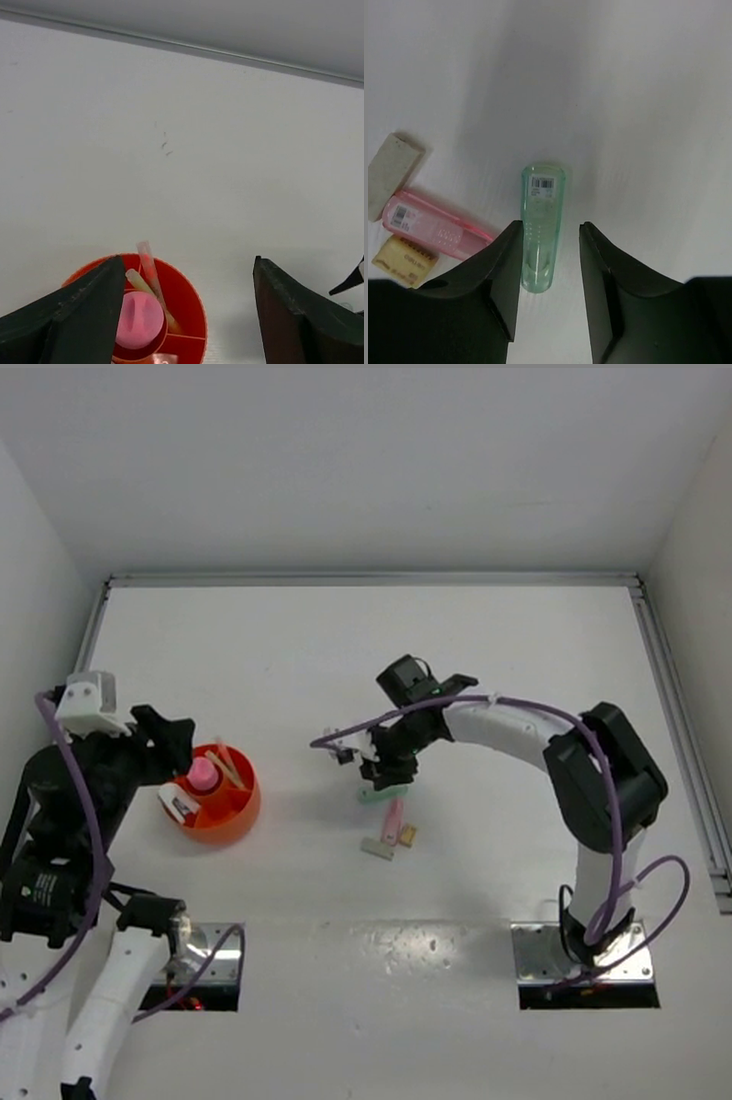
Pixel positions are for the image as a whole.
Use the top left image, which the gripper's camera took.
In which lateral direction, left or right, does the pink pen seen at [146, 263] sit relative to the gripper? left
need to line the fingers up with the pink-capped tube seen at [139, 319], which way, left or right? left
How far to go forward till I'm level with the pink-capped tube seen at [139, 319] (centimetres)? 3.6 cm
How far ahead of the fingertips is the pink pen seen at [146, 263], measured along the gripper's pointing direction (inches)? 4.5 in
